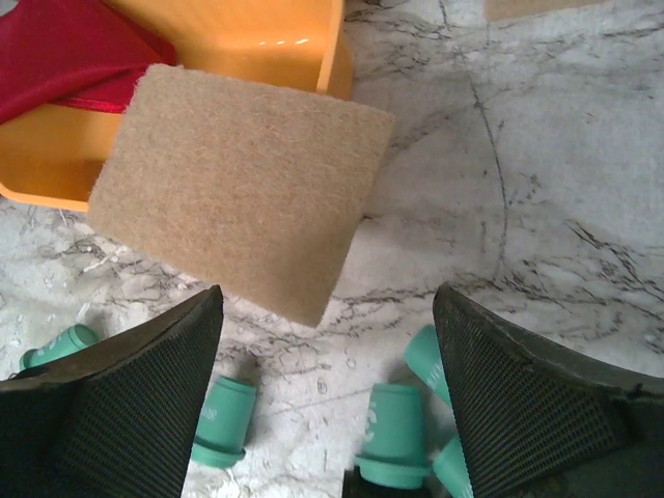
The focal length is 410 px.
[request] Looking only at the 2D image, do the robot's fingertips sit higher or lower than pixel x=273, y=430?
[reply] higher
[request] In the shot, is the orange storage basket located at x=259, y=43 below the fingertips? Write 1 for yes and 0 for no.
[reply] 0
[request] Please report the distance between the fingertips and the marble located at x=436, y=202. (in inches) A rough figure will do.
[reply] 5 inches
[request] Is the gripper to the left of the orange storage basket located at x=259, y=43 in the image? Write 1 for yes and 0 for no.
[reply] 0
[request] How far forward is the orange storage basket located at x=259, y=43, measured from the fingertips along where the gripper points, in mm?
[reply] 216 millimeters
